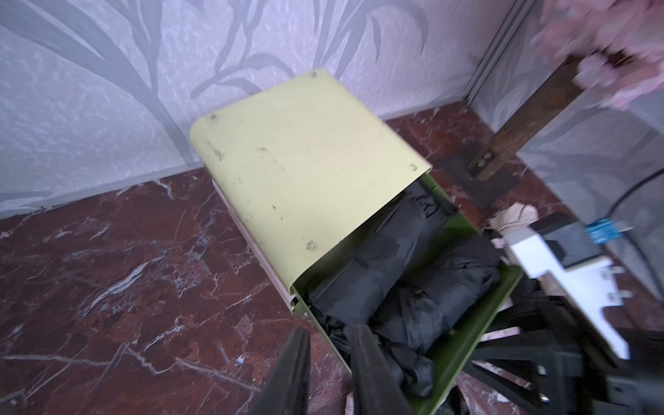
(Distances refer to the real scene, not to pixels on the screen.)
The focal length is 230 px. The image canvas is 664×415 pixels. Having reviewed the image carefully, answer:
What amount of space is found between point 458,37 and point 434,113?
0.552 feet

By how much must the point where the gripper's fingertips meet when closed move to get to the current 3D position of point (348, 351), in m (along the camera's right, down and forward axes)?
(0.015, 0.065, 0.102)

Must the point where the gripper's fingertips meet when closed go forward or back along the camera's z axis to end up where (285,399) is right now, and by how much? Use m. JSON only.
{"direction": "back", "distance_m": 0.036}

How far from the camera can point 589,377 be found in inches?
6.22

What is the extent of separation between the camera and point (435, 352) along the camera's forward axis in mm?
219

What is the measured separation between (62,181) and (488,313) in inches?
27.67

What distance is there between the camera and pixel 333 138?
0.830 feet

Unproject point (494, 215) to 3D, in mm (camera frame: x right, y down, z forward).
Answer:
(356, 18, 504)

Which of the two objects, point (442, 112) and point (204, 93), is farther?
point (442, 112)

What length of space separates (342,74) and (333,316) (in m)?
0.482

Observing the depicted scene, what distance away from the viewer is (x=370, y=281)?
0.211 m

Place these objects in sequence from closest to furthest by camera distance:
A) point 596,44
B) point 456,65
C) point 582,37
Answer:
point 596,44 < point 582,37 < point 456,65

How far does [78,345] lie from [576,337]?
0.575m

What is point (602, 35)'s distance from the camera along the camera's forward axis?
265 millimetres

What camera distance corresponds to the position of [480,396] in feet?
1.125

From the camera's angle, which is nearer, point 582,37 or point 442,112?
point 582,37

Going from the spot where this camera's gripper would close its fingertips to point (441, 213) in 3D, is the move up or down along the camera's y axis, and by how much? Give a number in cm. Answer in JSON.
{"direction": "up", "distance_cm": 4.3}

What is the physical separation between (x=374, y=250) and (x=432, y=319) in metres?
0.075

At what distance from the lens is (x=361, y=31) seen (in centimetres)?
46.0

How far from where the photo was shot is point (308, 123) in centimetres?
25.8

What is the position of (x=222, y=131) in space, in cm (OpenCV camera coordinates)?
(-11.1, -7.2, 23.9)

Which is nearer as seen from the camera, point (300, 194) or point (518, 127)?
point (300, 194)

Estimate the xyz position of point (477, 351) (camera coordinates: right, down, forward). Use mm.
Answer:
(128, 118, 202)

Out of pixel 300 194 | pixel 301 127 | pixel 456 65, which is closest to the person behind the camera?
pixel 300 194

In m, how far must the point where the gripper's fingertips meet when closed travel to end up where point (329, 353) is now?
0.303

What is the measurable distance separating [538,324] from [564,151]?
574mm

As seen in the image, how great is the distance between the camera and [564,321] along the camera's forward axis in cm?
19.0
